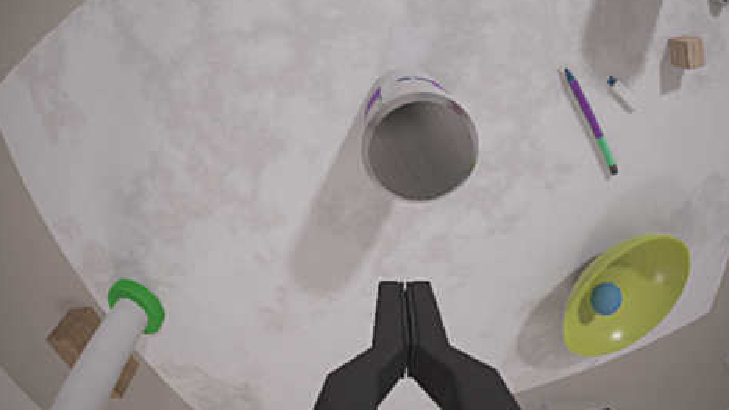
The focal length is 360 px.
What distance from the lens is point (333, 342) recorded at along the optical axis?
44.4cm

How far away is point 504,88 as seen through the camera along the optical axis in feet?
0.95

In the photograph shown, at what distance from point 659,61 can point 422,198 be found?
30.6 cm

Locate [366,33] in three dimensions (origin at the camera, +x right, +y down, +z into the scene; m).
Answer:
(0.001, -0.140, 0.273)

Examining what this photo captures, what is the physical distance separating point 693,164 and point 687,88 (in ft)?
0.33

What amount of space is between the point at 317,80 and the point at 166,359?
496 millimetres

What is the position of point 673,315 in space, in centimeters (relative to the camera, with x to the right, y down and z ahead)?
(51.5, 19.1, 43.4)

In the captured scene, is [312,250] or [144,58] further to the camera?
[312,250]

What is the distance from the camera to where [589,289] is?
393 millimetres

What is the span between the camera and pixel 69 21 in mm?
257

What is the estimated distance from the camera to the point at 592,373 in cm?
151.0

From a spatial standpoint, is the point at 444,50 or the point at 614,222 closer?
the point at 444,50

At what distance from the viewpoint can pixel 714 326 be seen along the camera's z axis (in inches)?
55.79

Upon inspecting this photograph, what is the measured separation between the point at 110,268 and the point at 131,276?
0.125 ft

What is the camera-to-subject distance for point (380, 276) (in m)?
0.39

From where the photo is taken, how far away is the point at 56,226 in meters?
0.38
